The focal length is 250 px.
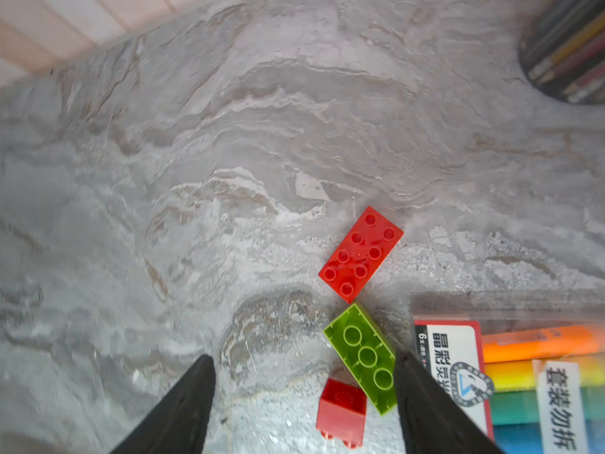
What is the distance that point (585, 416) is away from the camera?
5.86 inches

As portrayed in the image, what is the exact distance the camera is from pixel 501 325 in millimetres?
177

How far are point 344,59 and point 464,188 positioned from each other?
148 mm

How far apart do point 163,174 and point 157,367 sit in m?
0.188

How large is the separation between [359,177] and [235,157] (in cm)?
12.5

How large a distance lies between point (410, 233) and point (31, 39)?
0.546 metres

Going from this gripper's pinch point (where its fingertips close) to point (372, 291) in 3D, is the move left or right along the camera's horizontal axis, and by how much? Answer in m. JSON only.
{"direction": "right", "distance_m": 0.057}

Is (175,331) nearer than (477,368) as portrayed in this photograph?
No

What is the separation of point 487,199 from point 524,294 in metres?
0.065

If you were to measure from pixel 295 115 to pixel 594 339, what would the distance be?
0.255 metres

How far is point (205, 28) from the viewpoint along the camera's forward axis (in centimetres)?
27.9

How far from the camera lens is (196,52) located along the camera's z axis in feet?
0.918

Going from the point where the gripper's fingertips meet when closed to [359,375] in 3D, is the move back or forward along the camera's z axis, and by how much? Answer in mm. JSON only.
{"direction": "forward", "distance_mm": 87}

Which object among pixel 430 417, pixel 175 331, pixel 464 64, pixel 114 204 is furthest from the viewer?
pixel 114 204

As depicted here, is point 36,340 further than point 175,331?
Yes

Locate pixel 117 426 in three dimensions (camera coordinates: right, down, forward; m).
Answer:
(-0.192, 0.194, 0.265)

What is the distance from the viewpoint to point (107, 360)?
0.277 metres

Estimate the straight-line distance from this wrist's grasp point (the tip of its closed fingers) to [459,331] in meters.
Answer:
0.130

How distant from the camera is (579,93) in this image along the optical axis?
0.169 m

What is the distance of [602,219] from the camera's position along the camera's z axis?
0.550 feet

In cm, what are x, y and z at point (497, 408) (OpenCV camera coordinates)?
(12.2, 10.6, 16.2)

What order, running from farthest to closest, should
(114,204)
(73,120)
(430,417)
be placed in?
(73,120) → (114,204) → (430,417)

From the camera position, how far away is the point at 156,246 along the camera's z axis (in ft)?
0.889

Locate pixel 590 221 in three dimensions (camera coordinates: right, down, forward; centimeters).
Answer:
(18.9, -0.4, 16.9)

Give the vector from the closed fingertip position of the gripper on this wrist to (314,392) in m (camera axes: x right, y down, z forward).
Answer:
(0.011, 0.078, 0.115)

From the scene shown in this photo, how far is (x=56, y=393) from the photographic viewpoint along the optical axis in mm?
296

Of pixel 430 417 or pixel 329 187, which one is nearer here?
pixel 430 417
